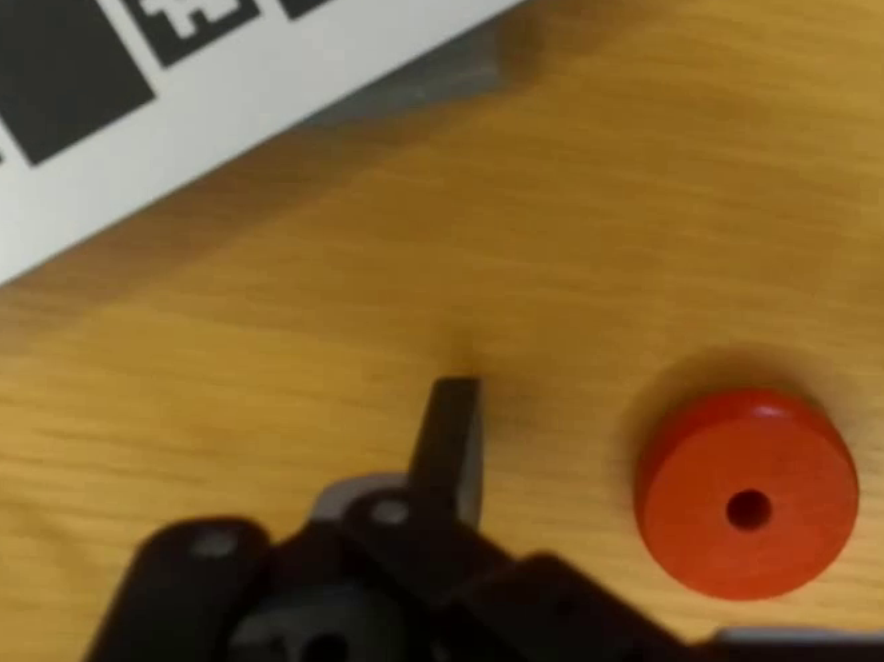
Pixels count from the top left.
open gripper how much for the red disc @ [745, 478] in centimeters? Leave out the unit. Answer: 3.6
